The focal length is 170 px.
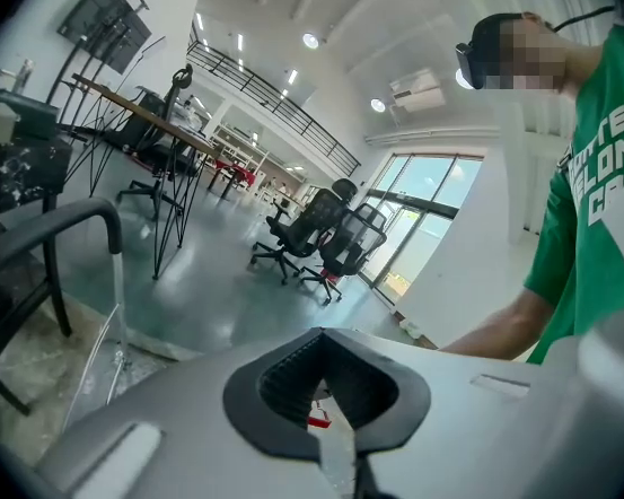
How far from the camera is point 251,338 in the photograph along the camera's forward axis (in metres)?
0.870

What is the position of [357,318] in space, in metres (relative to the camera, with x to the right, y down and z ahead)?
(0.547, 0.854, 1.974)

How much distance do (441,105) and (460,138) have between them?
43.81 inches

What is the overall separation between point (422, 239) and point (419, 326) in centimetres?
205.3

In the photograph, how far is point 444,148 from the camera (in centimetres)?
360.6

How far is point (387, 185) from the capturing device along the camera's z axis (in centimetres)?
531.3

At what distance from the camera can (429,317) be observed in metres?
2.585

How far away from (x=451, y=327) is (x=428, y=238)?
2099mm

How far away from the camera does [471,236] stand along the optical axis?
8.094ft

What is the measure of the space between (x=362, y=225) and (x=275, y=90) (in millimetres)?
6059

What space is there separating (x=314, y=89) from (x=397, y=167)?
13.406 feet

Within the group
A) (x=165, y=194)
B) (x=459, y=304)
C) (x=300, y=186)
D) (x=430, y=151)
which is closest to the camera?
(x=165, y=194)

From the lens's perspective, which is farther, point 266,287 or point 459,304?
point 459,304

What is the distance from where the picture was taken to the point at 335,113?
5.342 m

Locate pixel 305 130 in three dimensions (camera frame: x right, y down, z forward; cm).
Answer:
(-27.1, -419.5, 531.9)

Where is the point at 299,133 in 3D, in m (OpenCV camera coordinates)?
(-0.462, -4.023, 5.290)

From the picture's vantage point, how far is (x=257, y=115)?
14.575ft

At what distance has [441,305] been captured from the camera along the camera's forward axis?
2.497 metres

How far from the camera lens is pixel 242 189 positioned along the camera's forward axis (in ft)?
18.670

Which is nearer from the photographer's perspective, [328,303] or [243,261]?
[243,261]

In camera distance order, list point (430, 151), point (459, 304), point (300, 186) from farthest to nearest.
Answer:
point (300, 186), point (430, 151), point (459, 304)

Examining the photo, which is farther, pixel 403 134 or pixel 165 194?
pixel 403 134

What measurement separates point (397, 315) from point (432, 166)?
430.5 cm
